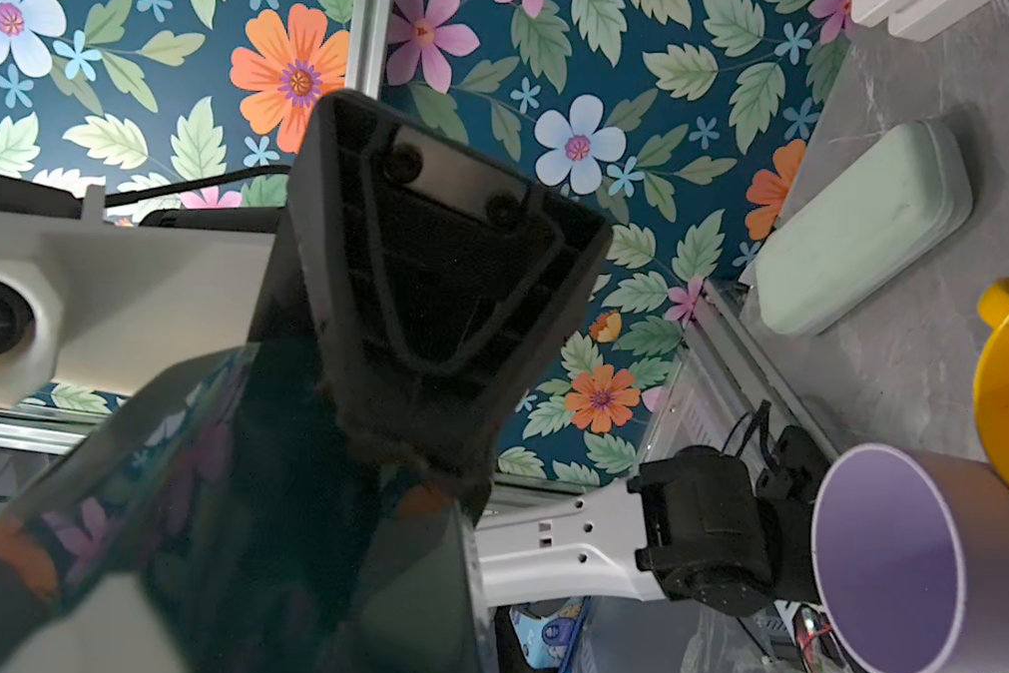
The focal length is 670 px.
A grasp on the pale green case requires a jaw opening of about 7.6 cm.
The camera is separated from the pale green case by 41.0 cm.
